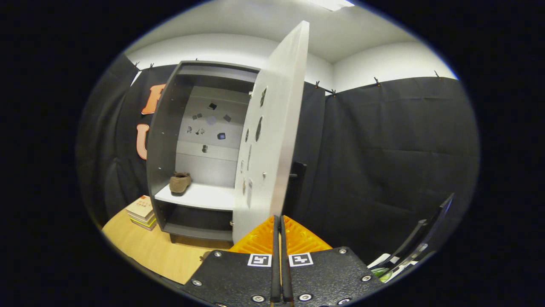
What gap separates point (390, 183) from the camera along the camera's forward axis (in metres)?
0.637

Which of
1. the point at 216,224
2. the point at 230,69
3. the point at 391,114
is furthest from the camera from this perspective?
the point at 391,114

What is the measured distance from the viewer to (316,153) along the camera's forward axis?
117.6 cm

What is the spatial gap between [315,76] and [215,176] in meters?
1.603

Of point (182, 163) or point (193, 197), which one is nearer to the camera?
point (193, 197)

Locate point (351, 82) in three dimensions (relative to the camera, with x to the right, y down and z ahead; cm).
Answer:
(86.5, -101.5, 121.7)

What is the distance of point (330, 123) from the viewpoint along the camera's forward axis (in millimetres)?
1137

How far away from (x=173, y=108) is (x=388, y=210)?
131.2cm

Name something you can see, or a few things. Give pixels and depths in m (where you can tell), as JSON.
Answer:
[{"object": "wooden table", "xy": [149, 249]}, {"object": "cabinet door", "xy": [272, 140]}, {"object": "small dark handle", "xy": [298, 175]}, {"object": "shoe cabinet", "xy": [164, 140], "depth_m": 0.430}]

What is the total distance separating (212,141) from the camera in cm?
67.9

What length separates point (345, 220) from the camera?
87.1 cm

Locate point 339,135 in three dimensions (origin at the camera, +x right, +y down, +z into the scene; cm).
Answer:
(53.9, -22.7, 108.8)

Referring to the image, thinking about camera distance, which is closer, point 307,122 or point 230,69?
point 230,69

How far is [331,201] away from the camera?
41.05 inches

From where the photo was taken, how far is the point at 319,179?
116.7 cm

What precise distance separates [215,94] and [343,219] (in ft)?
4.253

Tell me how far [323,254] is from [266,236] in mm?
54

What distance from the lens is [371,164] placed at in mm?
790
